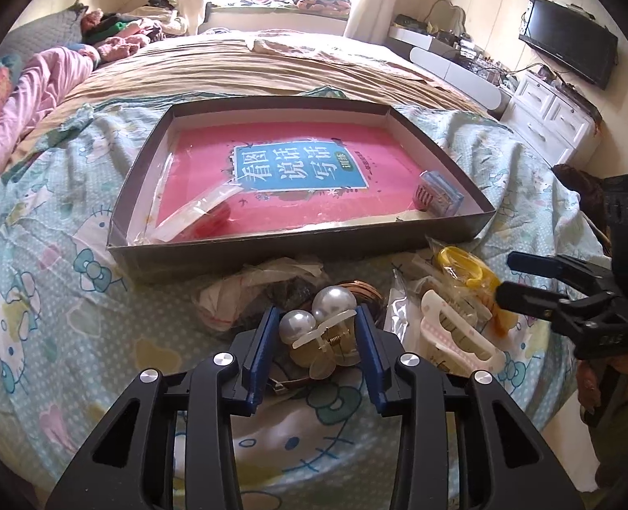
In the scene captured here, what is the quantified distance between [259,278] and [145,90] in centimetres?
54.5

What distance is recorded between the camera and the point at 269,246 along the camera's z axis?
13.5 cm

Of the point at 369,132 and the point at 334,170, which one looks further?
the point at 369,132

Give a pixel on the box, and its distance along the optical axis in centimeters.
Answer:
(274,253), 14.1 centimeters

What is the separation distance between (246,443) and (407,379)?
8.5 centimetres

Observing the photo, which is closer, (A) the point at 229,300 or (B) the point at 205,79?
(A) the point at 229,300

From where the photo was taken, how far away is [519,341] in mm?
149

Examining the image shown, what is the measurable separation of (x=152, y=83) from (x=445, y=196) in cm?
63.4

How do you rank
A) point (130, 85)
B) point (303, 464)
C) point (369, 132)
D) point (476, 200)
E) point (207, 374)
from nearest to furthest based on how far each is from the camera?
1. point (207, 374)
2. point (303, 464)
3. point (476, 200)
4. point (369, 132)
5. point (130, 85)

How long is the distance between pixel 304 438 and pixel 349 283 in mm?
87

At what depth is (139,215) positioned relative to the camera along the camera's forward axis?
154 mm

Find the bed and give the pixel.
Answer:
[70, 318]

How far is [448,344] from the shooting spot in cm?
12.1

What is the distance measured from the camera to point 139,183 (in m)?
0.158

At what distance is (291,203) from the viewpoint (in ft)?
0.653

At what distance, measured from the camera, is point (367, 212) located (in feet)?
0.679

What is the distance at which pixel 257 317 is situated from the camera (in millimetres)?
129

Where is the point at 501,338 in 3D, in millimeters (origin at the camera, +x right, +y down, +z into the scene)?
(148, 66, 150)

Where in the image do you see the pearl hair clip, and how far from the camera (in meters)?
[321,322], 0.121 meters

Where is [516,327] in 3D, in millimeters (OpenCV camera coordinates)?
(173, 63, 156)
